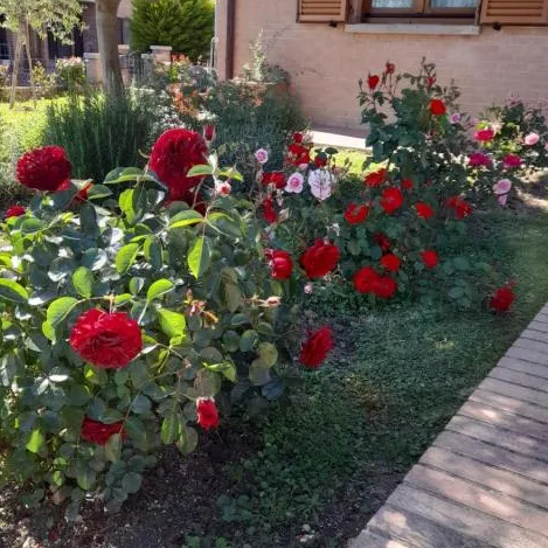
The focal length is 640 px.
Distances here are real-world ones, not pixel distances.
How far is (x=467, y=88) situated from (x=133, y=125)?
491cm

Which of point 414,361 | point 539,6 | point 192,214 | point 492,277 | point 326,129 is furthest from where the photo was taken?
point 326,129

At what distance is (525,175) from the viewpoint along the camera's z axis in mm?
5510

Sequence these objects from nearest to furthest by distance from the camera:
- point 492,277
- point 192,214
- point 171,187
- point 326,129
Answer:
point 192,214 < point 171,187 < point 492,277 < point 326,129

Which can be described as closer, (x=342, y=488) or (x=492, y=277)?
(x=342, y=488)

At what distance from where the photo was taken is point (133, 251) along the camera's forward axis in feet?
4.78

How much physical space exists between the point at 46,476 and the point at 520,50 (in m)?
7.70

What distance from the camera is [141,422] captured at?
4.99 ft

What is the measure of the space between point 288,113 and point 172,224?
569 cm

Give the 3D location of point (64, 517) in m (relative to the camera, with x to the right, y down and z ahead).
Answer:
(-0.55, 0.64, 1.66)

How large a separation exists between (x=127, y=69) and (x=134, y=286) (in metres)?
12.3

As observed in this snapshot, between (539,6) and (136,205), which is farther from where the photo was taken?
(539,6)

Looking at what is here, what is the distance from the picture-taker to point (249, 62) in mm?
9840

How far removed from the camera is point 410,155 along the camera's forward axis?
3.46 meters

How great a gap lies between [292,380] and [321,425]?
12.9 inches

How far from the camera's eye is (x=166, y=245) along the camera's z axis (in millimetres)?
1574

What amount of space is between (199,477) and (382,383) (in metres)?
0.85

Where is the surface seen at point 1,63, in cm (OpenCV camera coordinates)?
(-923, -712, 2191)

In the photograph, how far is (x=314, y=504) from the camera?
67.0 inches

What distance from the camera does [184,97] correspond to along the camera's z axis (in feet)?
20.2

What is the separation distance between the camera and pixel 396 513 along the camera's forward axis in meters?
1.35

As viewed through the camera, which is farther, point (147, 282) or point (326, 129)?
point (326, 129)

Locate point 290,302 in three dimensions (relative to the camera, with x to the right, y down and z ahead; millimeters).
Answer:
(56, 97, 2220)
